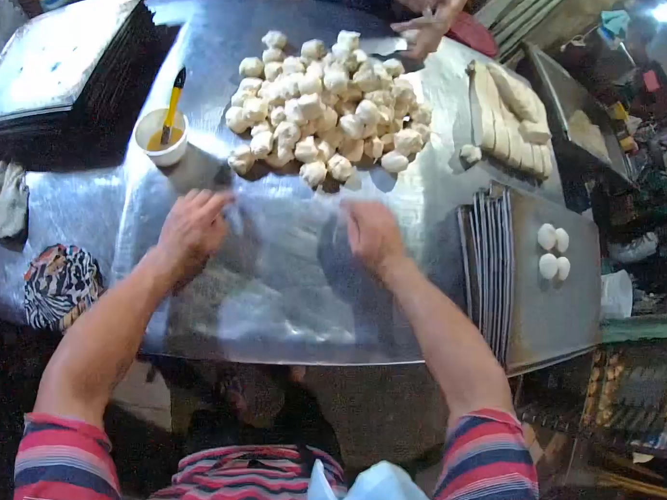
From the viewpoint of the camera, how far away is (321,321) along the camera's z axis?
48.5 centimetres

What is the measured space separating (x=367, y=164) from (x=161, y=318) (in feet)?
1.54

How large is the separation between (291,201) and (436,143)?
0.36 metres

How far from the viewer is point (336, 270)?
1.703ft

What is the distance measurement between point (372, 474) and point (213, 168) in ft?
1.69

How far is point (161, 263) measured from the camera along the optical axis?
0.36m

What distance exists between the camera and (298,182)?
0.52 meters

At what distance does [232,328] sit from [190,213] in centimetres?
19.3

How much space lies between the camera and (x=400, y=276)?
46.0cm

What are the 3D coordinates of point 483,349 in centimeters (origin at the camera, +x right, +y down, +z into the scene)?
(18.9, 12.0, 31.9)

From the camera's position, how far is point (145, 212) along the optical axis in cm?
44.0

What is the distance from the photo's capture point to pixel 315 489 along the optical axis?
0.21 m

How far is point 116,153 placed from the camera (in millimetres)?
445

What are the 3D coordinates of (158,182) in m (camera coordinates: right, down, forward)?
(-0.306, -0.124, 0.449)

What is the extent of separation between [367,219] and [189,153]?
345 millimetres

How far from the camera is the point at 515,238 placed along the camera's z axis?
0.48 meters

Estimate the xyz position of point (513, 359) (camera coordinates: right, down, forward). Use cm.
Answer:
(32.5, 18.6, 42.9)

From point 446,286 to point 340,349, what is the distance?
0.809 feet
